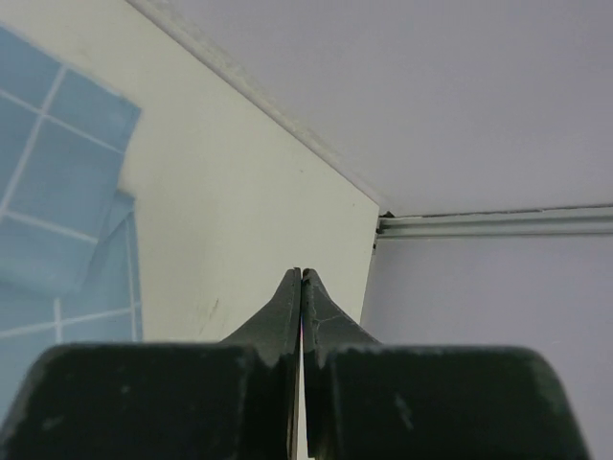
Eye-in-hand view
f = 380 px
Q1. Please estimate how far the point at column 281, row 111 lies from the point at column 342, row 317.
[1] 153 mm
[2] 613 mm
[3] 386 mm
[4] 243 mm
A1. [3]

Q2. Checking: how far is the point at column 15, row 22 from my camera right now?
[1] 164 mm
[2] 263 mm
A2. [2]

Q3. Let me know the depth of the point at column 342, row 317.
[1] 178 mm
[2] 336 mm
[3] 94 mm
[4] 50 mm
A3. [3]

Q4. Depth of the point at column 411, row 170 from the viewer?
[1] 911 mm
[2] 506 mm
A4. [2]

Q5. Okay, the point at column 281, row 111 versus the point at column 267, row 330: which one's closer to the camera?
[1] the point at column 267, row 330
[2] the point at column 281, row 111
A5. [1]

